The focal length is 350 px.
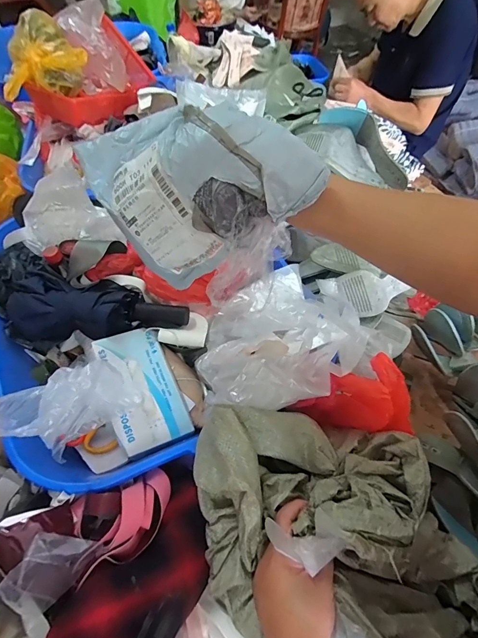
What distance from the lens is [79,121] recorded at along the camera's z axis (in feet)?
3.088

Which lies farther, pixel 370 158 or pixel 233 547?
pixel 370 158

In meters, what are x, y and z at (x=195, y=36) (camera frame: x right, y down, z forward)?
(-0.191, -1.226, 1.572)

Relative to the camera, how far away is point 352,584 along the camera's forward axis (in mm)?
359

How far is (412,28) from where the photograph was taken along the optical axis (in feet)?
4.200

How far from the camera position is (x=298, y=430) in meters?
0.426

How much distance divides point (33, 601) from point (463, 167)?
2605 mm

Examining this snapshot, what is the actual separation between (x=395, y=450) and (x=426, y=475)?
0.041 metres

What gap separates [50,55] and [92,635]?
113.4cm

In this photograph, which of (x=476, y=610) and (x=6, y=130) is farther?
(x=6, y=130)

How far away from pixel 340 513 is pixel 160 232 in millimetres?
328

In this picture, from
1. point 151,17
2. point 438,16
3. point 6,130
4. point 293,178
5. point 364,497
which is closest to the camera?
point 293,178

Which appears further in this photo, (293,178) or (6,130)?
(6,130)

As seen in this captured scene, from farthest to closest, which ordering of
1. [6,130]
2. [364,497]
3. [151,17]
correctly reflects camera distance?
1. [151,17]
2. [6,130]
3. [364,497]

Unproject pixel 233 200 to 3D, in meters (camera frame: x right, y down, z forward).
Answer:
(-0.006, -0.105, 0.316)

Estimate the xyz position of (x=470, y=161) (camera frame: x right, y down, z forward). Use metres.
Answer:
(1.322, -0.892, 2.047)

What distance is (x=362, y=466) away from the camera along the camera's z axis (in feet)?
1.320

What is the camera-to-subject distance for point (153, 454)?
47.8 centimetres

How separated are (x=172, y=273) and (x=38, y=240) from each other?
432mm

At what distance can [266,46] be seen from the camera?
1.660 m

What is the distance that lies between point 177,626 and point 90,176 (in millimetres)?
487

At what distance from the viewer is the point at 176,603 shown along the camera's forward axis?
0.358 metres

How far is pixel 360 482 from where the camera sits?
376mm
